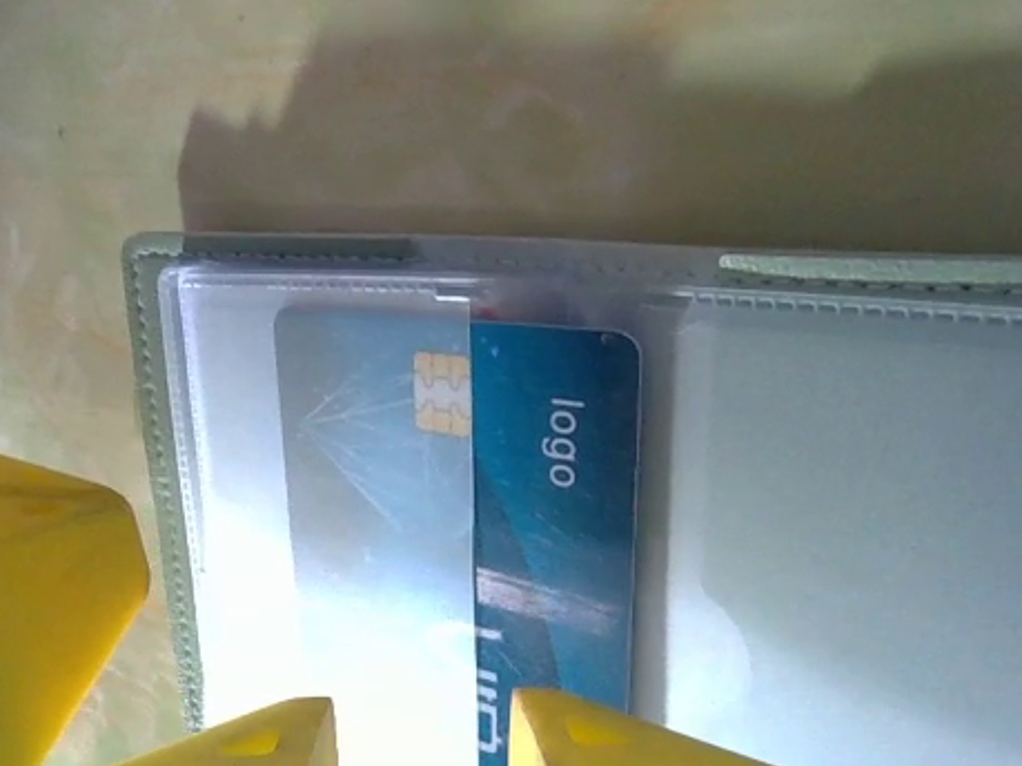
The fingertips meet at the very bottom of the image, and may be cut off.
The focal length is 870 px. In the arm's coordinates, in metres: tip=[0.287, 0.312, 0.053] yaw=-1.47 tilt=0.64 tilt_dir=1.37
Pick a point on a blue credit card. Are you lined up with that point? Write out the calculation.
Blue credit card: at (551, 388)
Spot straight below the gripper: (547, 621)
Error right in the picture ≈ 0.000 m
Error up in the picture ≈ 0.032 m
Picture right, in the arm's axes = (cos(yaw), sin(yaw)) = (cos(-1.47), sin(-1.47)) = (0.101, -0.995)
Picture up, in the arm's axes = (-sin(yaw), cos(yaw)) = (0.995, 0.101)
Move = error right * picture right + error up * picture up = 0.000 * (0.101, -0.995) + 0.032 * (0.995, 0.101) = (0.032, 0.003) m
Target = tip + move = (0.287, 0.312) + (0.032, 0.003) = (0.319, 0.315) m
Length of the move = sqrt(0.032^2 + 0.003^2) = 0.032 m
Lined up (within 0.02 m)? 0.032 >= 0.02, so no
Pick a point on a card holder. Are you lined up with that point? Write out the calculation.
Card holder: at (873, 573)
Spot straight below the gripper: (547, 621)
Error right in the picture ≈ 0.037 m
Error up in the picture ≈ 0.015 m
Picture right, in the arm's axes = (cos(yaw), sin(yaw)) = (cos(-1.47), sin(-1.47)) = (0.101, -0.995)
Picture up, in the arm's axes = (-sin(yaw), cos(yaw)) = (0.995, 0.101)
Move = error right * picture right + error up * picture up = 0.037 * (0.101, -0.995) + 0.015 * (0.995, 0.101) = (0.019, -0.035) m
Target = tip + move = (0.287, 0.312) + (0.019, -0.035) = (0.306, 0.277) m
Length of the move = sqrt(0.019^2 + (-0.035)^2) = 0.040 m
Lined up (within 0.02 m)? 0.040 >= 0.02, so no
